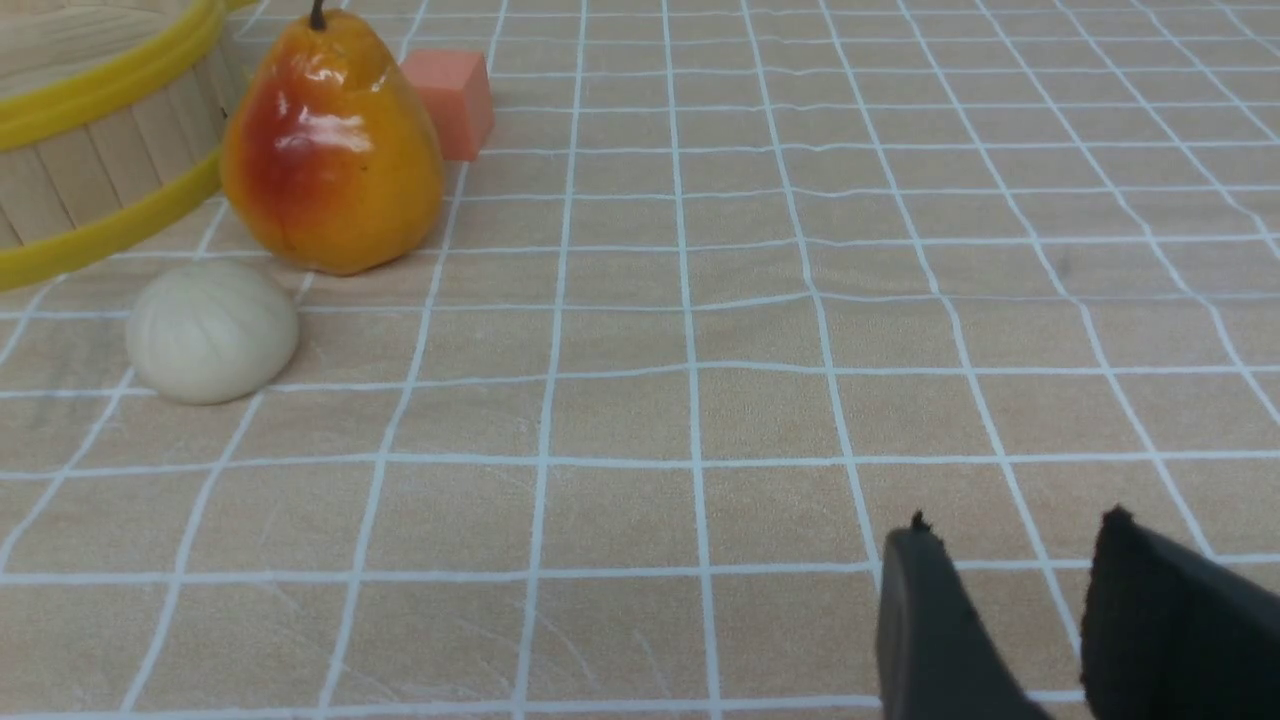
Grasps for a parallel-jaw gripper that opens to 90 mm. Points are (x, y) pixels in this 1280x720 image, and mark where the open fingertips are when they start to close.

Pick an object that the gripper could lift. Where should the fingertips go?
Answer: [[99, 386], [341, 337]]

